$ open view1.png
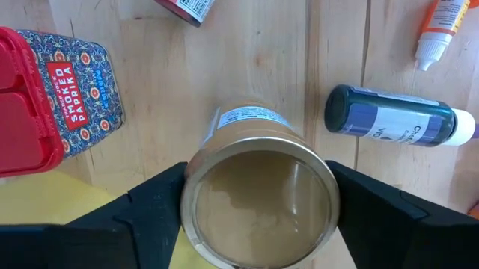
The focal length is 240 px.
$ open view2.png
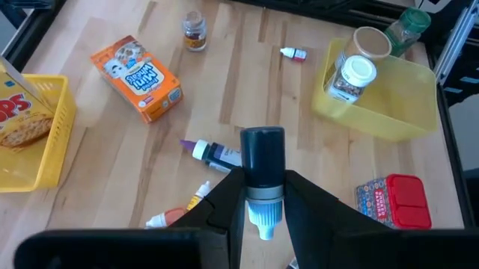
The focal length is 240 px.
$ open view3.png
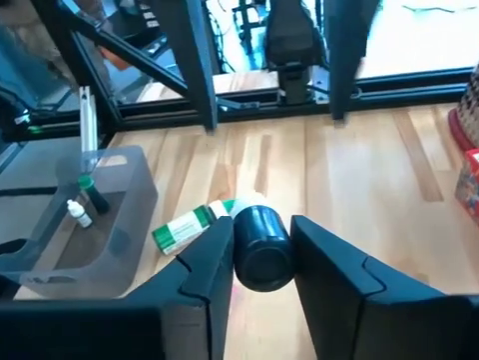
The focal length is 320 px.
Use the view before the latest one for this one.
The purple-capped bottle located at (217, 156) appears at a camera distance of 33.1 centimetres.
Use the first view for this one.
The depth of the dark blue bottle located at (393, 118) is 15.8 centimetres.
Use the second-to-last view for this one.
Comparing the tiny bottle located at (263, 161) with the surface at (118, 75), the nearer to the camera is the tiny bottle located at (263, 161).
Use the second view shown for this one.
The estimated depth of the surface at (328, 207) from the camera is 7.0 centimetres.
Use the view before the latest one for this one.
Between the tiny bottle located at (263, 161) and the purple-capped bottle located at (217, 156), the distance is 24.1 centimetres.
